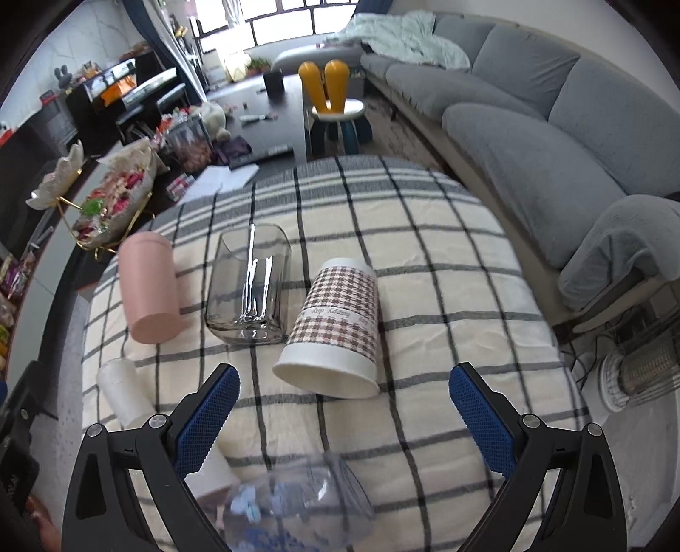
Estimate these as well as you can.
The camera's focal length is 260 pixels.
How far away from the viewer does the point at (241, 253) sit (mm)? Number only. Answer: 229
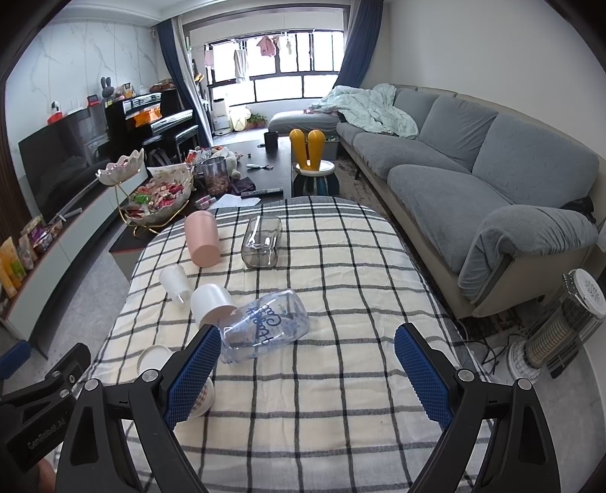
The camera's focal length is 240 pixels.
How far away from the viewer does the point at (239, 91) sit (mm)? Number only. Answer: 3866
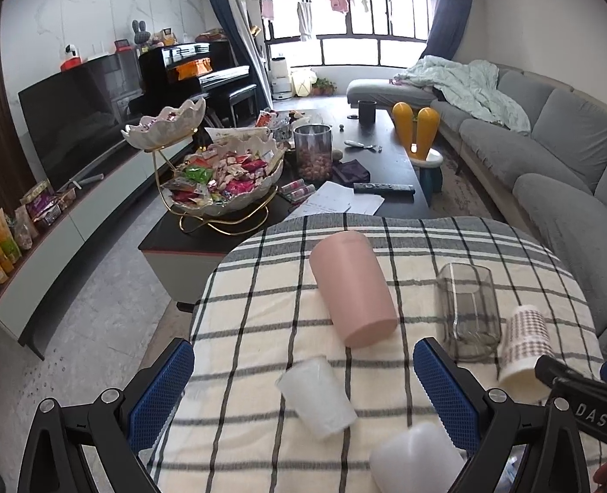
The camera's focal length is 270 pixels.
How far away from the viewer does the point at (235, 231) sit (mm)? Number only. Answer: 563
